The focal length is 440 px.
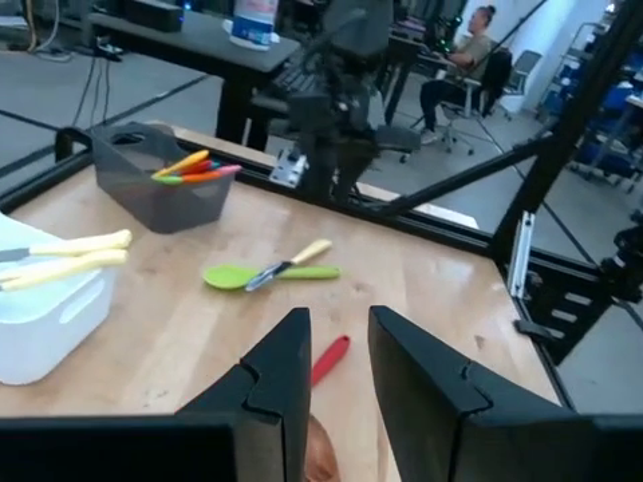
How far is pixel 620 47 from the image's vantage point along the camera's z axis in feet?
2.110

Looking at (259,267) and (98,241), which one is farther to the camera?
(259,267)

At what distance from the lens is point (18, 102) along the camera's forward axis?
2888mm

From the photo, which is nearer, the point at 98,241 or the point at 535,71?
the point at 98,241

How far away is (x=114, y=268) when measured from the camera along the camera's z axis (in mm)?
403

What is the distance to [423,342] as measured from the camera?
84 millimetres

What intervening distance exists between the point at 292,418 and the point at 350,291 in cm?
54.1

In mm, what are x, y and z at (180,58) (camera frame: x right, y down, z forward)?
(-352, -454, 1058)

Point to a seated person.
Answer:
(473, 39)

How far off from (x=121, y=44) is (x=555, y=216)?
3786mm

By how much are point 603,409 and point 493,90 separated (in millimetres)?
3755

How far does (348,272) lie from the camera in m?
0.644

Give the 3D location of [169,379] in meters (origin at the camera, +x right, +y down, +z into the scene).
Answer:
(-0.143, 0.130, 0.396)

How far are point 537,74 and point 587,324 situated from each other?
5633 millimetres

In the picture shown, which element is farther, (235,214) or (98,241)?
(235,214)

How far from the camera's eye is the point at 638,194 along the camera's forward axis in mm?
5096

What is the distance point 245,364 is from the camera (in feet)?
0.241

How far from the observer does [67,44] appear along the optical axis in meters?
4.176
